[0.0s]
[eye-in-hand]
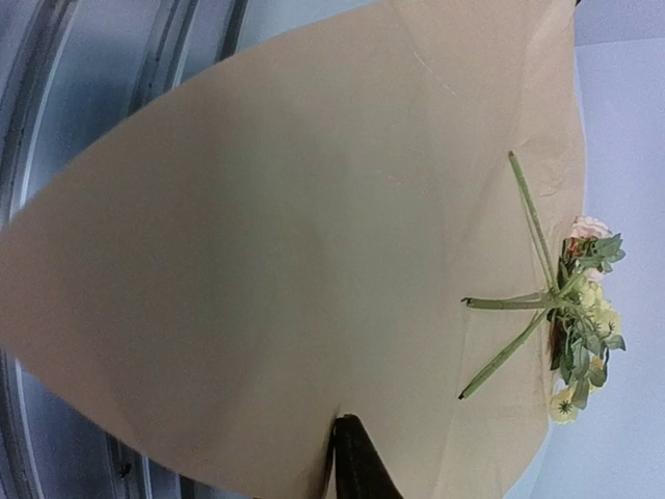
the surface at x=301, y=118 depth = 114 millimetres
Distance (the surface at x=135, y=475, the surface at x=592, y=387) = 485 millimetres
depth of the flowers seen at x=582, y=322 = 341 millimetres
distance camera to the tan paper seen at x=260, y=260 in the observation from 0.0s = 107 millimetres
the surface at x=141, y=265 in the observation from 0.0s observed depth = 80 millimetres
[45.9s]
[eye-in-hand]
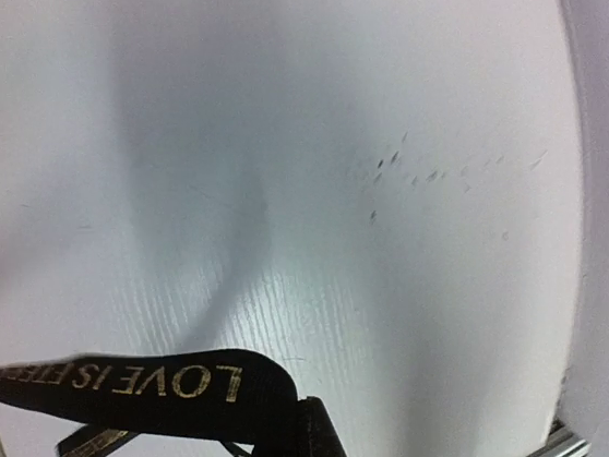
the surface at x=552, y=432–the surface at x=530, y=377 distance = 111 millimetres
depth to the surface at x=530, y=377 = 254 millimetres
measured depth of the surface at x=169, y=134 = 176 millimetres
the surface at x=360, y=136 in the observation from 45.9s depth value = 193 millimetres
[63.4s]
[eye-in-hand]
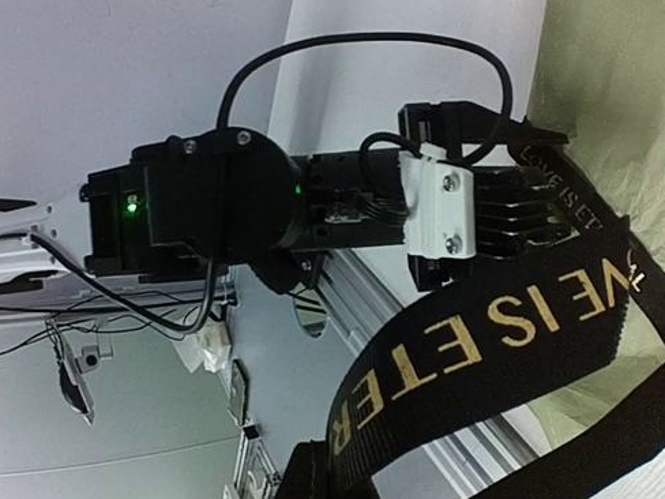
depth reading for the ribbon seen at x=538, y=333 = 82 millimetres
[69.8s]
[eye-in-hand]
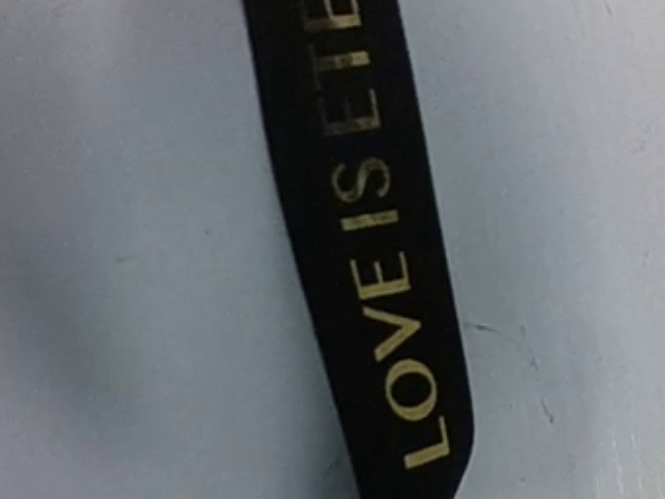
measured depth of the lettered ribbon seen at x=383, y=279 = 110 millimetres
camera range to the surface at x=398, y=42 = 107 millimetres
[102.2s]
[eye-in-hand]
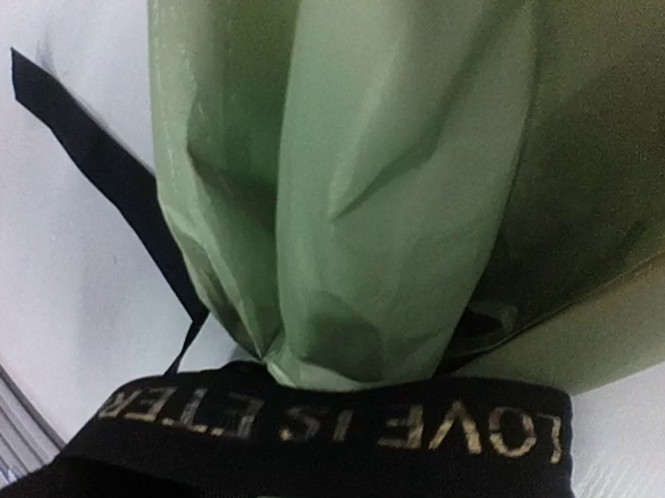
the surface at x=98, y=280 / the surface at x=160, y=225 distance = 56 millimetres
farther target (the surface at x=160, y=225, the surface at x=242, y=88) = the surface at x=160, y=225
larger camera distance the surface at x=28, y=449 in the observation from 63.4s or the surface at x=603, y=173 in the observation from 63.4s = the surface at x=28, y=449 in the observation from 63.4s
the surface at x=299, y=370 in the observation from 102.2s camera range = 88 millimetres
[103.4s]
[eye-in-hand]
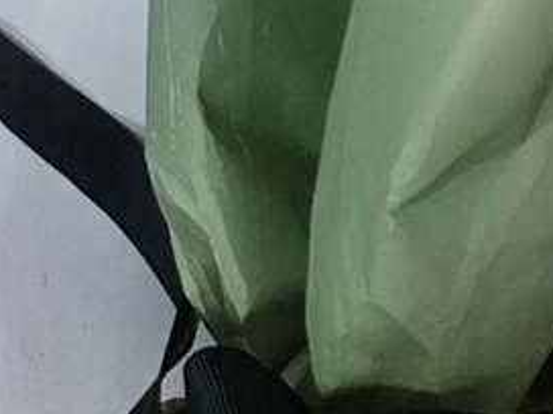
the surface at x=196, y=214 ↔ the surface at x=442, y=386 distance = 52 millimetres
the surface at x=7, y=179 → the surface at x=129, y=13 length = 74 millimetres
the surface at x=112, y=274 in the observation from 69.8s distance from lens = 108 millimetres
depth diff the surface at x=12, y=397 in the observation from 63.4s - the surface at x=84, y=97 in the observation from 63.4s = 653 millimetres
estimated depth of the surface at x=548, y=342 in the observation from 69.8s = 112 millimetres
